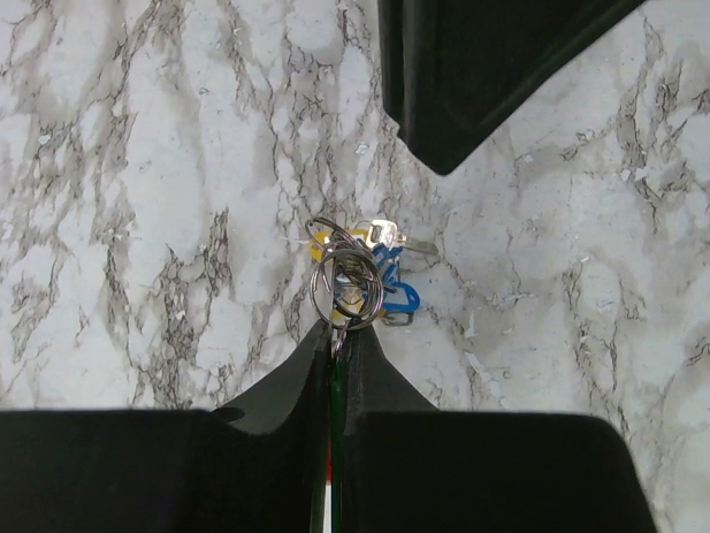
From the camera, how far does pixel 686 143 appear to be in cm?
30.9

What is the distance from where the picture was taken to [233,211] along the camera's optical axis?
360 millimetres

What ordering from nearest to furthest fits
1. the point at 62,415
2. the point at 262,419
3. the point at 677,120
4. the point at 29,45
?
the point at 62,415 → the point at 262,419 → the point at 677,120 → the point at 29,45

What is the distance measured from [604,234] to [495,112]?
26.5cm

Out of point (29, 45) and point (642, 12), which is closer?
point (642, 12)

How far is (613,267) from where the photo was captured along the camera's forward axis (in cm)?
30.8

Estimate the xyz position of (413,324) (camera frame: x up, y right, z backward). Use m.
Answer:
(-0.042, 0.043, -0.325)

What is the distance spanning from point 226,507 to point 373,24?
0.387m

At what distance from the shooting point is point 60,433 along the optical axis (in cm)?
3.3

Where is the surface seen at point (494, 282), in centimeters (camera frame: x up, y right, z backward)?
(-1.2, 9.9, -32.0)

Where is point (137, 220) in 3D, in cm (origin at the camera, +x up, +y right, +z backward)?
(3.8, -17.9, -37.3)

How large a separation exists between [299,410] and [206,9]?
411 millimetres

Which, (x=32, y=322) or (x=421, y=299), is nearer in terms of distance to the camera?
(x=421, y=299)

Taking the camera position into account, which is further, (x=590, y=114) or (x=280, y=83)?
(x=280, y=83)

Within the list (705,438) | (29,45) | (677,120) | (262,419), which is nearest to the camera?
(262,419)

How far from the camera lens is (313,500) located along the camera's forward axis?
0.070 meters

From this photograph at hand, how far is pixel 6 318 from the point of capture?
38.3 cm

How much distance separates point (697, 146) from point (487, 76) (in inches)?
12.27

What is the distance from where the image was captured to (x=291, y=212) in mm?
352

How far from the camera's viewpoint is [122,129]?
0.386m

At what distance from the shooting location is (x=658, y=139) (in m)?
0.313

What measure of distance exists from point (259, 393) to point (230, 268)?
11.04 inches

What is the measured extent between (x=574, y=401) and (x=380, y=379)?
0.262 m
